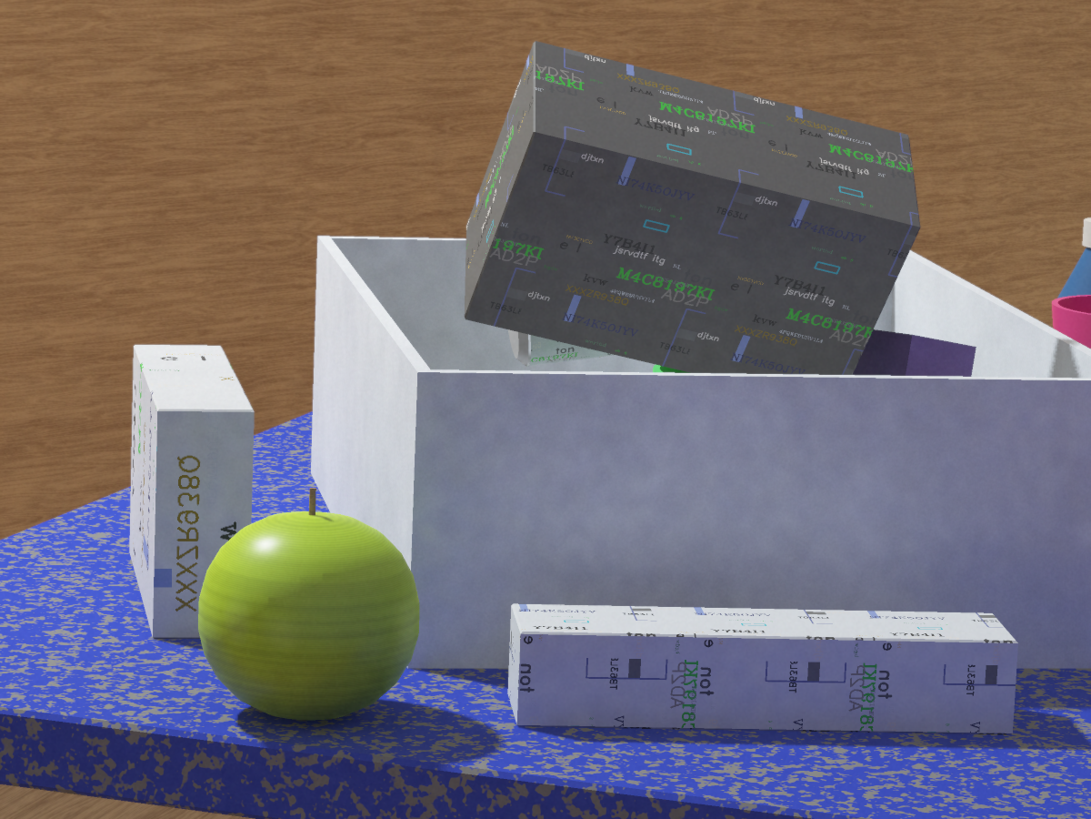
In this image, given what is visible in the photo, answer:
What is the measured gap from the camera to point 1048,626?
5.058ft

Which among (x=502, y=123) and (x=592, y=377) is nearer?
(x=592, y=377)

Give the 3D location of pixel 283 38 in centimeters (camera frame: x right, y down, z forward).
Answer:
(-39.4, -55.6, 564.9)

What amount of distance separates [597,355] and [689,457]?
0.230 m

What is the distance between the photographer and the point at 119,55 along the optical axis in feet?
17.836

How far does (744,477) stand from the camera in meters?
1.510

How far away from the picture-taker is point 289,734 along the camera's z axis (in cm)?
139.6

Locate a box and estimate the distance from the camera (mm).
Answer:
(185, 476), 1524 mm

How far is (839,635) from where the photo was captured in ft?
4.683

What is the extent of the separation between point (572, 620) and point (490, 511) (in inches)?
3.13

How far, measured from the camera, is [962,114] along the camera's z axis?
6.802 metres

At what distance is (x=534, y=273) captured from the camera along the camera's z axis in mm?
1604

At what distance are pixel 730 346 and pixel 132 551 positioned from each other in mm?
282

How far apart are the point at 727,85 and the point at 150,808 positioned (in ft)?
8.020

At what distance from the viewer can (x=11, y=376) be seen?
5388 mm

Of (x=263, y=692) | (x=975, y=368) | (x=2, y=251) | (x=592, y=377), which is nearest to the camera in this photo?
(x=263, y=692)

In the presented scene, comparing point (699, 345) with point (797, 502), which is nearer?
point (797, 502)

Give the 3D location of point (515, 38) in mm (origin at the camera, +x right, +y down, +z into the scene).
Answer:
(-47, -590, 5988)
